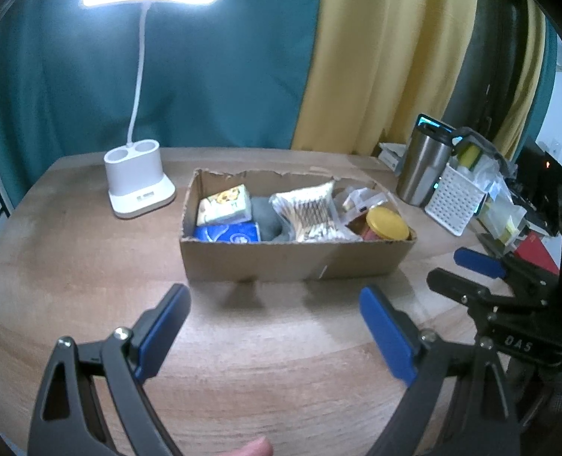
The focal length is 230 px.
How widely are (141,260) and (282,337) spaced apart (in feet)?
0.58

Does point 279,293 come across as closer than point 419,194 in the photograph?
Yes

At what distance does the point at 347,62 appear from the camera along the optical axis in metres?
0.36

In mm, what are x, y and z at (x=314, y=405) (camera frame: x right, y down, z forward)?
(30, 152, 151)

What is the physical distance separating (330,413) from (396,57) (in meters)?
0.65

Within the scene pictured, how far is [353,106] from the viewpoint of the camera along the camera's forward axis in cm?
44.0

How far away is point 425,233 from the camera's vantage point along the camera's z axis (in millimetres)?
357

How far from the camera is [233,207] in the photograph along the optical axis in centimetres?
25.1

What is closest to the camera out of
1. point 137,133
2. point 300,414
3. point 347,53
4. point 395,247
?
point 300,414

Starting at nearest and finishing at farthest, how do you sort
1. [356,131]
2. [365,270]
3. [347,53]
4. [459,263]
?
[459,263]
[365,270]
[347,53]
[356,131]

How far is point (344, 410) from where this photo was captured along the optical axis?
148 millimetres

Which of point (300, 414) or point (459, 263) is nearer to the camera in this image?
point (300, 414)

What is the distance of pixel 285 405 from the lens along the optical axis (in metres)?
0.15

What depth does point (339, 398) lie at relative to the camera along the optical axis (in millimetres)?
157

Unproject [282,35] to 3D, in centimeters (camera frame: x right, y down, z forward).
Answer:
(0.6, -35.2, 30.9)

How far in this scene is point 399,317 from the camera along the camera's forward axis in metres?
0.08

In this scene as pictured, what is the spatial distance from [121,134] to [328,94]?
454mm

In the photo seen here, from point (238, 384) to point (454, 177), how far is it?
0.45m

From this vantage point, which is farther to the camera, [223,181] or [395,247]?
[223,181]

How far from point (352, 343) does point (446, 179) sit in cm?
34.6

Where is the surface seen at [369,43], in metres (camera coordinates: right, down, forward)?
(0.181, -0.367, 0.319)

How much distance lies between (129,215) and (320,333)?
278mm

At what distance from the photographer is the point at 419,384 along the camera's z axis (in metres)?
0.05
